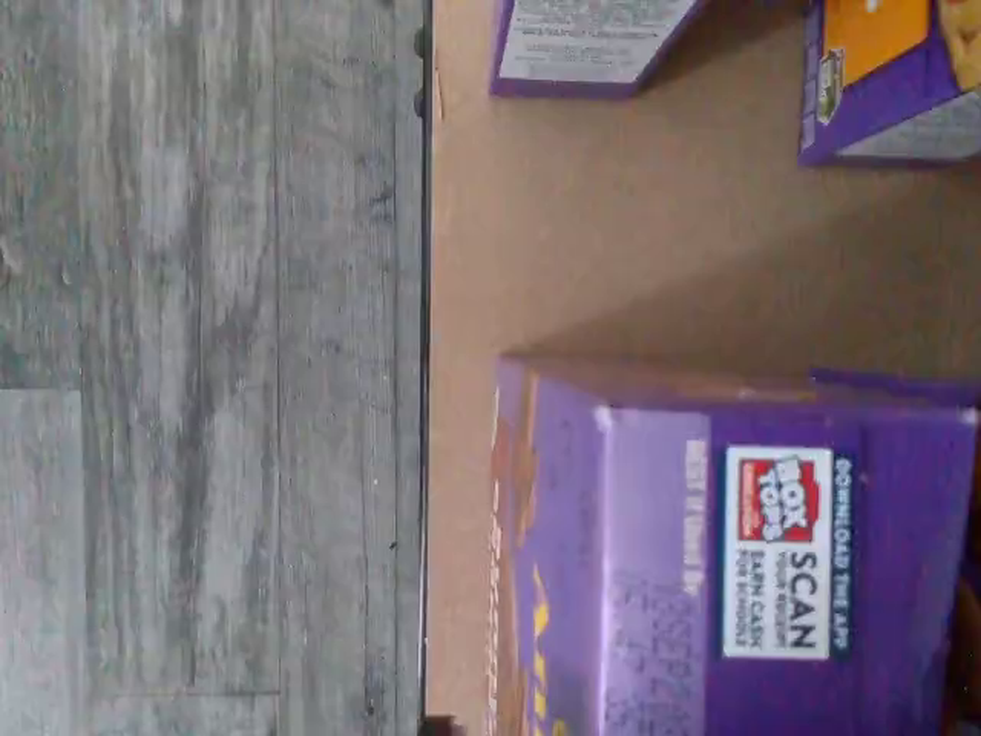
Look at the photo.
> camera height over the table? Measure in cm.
30.9 cm.
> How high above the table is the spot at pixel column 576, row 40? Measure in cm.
6.3 cm.
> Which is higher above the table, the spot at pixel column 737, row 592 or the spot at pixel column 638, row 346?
The spot at pixel column 737, row 592.
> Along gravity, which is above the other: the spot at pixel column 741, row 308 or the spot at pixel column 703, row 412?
The spot at pixel column 703, row 412.
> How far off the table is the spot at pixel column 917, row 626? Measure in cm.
20.3 cm.
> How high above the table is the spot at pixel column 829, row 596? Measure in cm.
20.4 cm.
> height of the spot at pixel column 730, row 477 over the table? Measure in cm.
20.3 cm.
